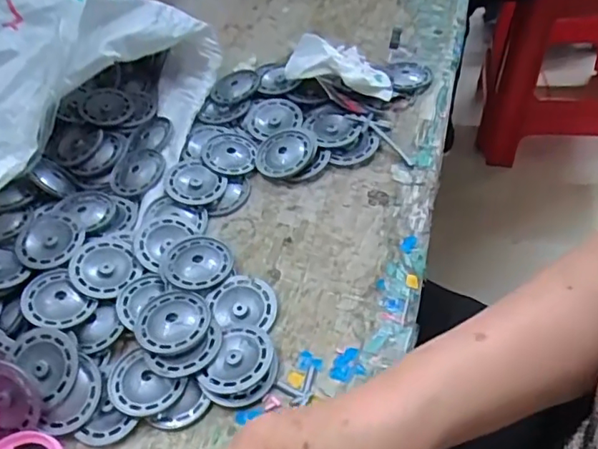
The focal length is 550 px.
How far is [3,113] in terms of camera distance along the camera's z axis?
1.556 feet

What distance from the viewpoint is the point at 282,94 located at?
1.930 feet

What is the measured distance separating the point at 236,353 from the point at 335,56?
323mm

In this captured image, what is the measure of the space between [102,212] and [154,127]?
0.118 m

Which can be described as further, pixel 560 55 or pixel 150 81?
pixel 560 55

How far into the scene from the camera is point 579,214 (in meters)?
1.314

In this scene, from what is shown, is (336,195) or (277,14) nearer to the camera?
(336,195)

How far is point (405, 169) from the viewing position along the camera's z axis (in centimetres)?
51.4

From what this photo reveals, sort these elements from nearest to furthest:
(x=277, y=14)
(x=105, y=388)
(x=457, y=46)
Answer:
(x=105, y=388) < (x=457, y=46) < (x=277, y=14)

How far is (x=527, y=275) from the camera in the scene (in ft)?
4.439

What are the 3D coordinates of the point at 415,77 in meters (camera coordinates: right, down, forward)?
(0.124, -0.157, 0.592)

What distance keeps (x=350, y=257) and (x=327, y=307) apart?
0.052 metres

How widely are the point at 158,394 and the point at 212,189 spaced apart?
0.200 metres

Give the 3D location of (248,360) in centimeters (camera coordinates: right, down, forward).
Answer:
(-3.7, 9.9, 39.9)

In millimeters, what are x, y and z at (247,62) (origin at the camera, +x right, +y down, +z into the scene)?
(-61, -189, 646)

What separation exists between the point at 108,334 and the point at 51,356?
0.152 feet

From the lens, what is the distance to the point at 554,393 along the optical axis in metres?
0.299

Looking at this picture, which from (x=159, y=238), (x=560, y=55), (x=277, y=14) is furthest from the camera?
(x=560, y=55)

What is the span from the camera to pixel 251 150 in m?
0.556

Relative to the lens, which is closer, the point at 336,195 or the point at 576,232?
the point at 336,195

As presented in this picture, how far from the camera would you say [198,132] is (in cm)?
56.8

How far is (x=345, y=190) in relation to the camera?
0.511m

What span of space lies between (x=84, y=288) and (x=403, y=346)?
25.9 centimetres
